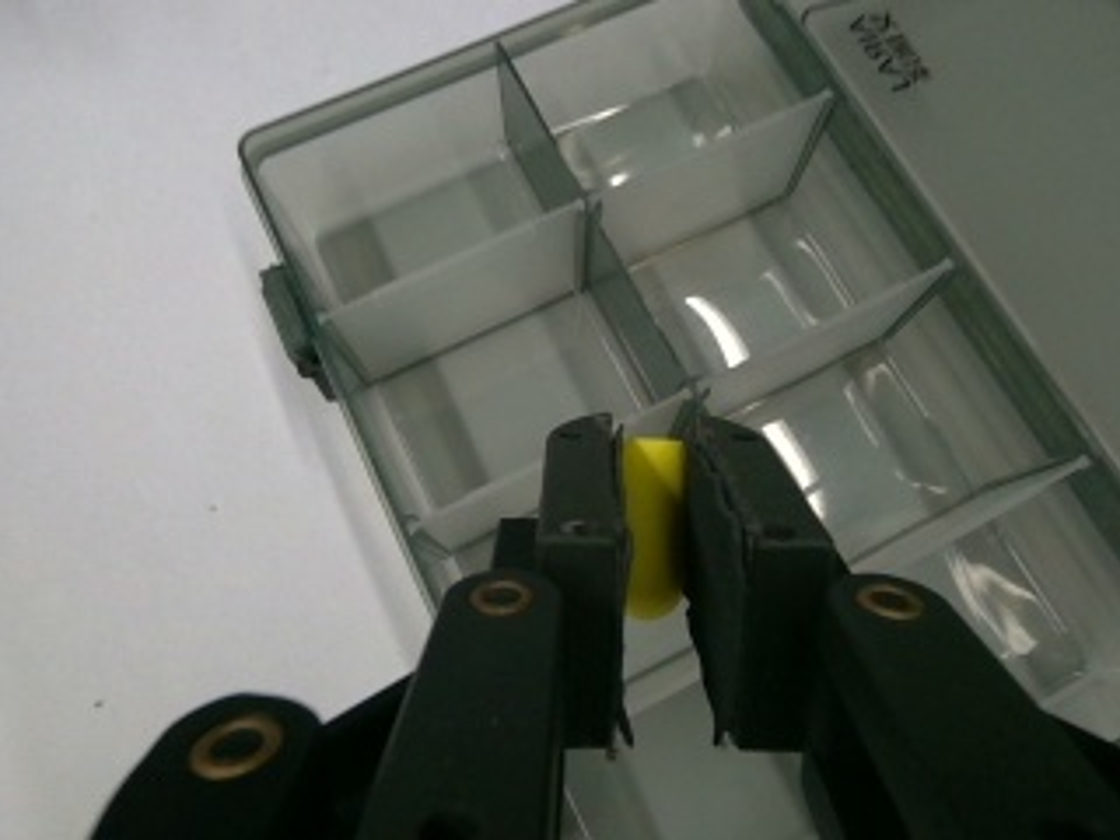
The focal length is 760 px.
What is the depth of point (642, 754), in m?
0.174
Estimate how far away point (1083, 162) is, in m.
0.212
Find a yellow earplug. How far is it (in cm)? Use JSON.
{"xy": [652, 456], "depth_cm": 9.2}
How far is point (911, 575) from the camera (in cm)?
18.4
